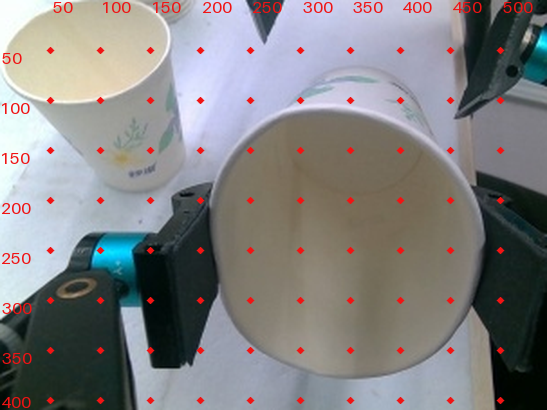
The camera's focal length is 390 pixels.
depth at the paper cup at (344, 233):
14 cm
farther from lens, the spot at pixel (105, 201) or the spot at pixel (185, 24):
the spot at pixel (185, 24)
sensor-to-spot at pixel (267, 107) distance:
27 cm
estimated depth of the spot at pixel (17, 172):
24 cm
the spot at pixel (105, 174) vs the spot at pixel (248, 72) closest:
the spot at pixel (105, 174)
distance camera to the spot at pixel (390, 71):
29 cm
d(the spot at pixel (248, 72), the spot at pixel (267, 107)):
4 cm
